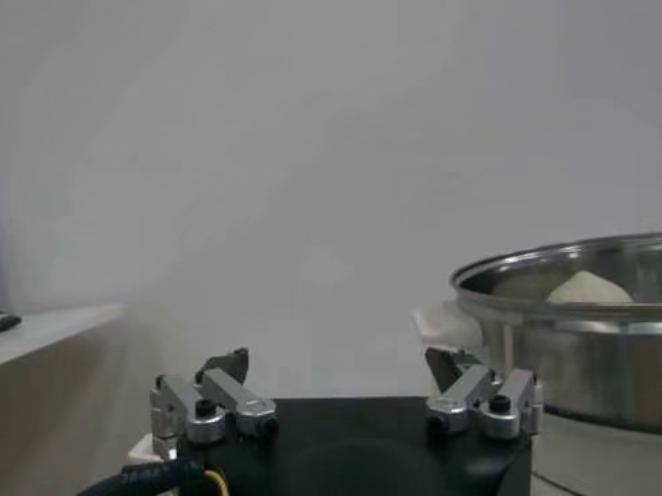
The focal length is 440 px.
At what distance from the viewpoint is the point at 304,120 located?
2.169 feet

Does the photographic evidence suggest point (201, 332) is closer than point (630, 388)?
No

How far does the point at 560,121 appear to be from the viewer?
63.3 centimetres

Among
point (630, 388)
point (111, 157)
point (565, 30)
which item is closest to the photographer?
point (630, 388)

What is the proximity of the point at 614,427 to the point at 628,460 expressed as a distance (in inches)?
0.85

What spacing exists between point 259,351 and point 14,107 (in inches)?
22.12

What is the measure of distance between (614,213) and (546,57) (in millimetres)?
240

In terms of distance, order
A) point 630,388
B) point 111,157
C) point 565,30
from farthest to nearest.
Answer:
point 111,157, point 565,30, point 630,388

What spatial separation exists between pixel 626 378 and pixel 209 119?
61.3 cm

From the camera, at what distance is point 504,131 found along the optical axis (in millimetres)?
640

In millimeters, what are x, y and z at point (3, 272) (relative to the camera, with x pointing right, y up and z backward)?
(-552, -42, -719)

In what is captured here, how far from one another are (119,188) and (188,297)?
0.20 meters

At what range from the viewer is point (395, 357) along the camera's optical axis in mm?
684

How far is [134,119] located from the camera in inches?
26.88

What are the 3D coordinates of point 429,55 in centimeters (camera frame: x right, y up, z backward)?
(14.0, 27.5, -64.0)

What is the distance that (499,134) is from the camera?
641 millimetres

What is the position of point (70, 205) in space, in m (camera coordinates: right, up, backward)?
(-0.423, 0.069, -0.702)

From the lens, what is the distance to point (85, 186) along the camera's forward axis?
69.7 cm

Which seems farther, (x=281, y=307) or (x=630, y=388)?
(x=281, y=307)

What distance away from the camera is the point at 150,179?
687 mm

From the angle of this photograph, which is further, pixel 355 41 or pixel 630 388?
pixel 355 41

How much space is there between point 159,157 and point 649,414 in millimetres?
665

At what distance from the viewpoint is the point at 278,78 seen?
2.165 feet
